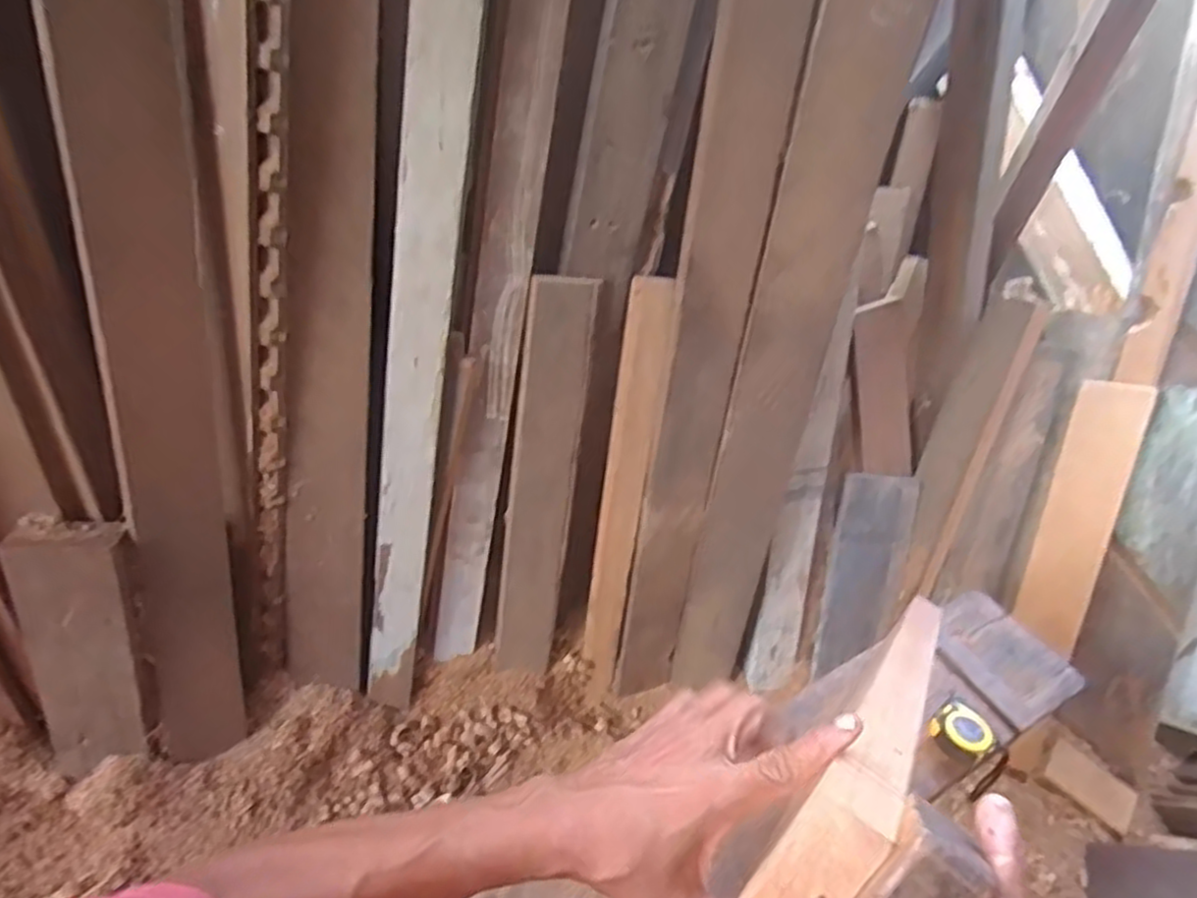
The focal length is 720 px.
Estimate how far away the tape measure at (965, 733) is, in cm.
89.1
